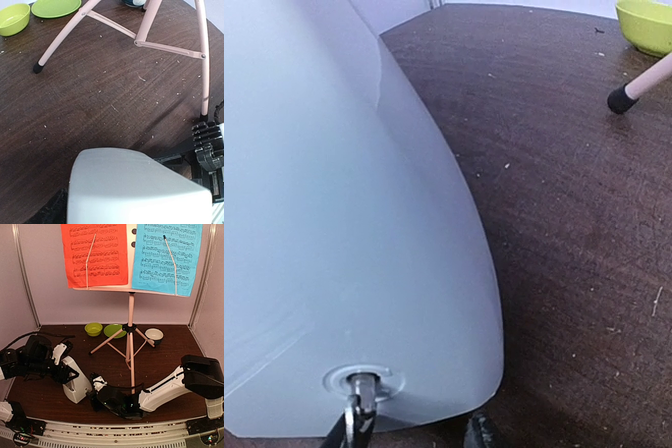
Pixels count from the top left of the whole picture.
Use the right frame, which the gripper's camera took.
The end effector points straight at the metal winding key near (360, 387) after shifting 1.3 cm to the left and 2.5 cm up.
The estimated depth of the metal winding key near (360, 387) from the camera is 7.6 cm.
